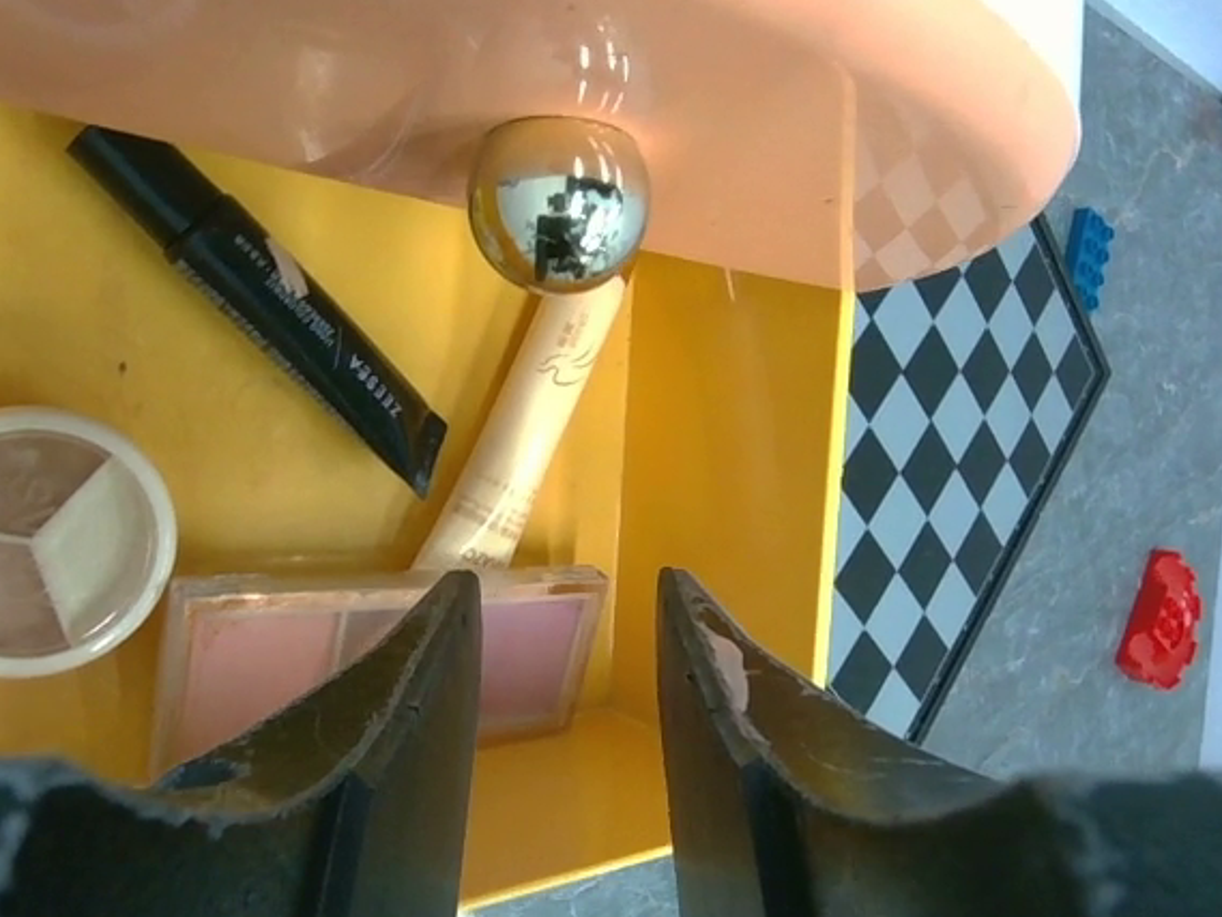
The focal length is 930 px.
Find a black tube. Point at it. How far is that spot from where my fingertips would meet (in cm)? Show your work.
Where the fingertips would meet: at (564, 587), depth ≈ 14.9 cm
Black tube: at (230, 258), depth ≈ 18.1 cm
Forward = object depth − fingertip depth = 18.1 − 14.9 = 3.2 cm
Right of the fingertips ≈ -6.6 cm
Down from the fingertips ≈ -6.0 cm
Straight-line distance = √(forward² + right² + down²) = √(3.2² + (-6.6)² + (-6.0)²) = 9.5 cm
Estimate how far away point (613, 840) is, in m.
0.186
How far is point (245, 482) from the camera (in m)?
0.203
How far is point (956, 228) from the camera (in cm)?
14.6
